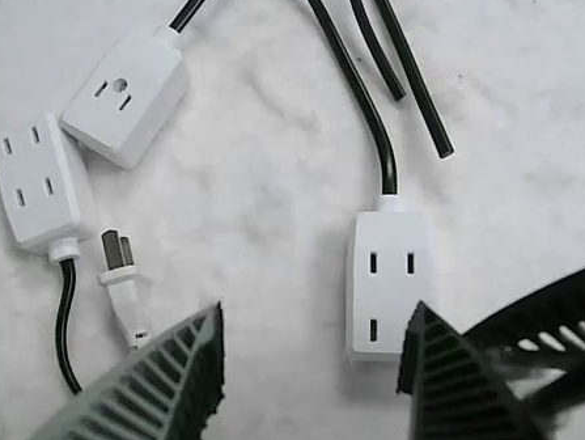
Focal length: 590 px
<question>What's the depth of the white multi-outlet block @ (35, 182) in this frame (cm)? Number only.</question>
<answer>19.4</answer>
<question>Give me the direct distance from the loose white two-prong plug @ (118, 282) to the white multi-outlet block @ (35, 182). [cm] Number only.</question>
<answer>4.5</answer>
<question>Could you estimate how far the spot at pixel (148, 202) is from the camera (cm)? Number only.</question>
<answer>20.5</answer>
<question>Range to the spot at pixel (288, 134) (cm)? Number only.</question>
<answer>20.6</answer>
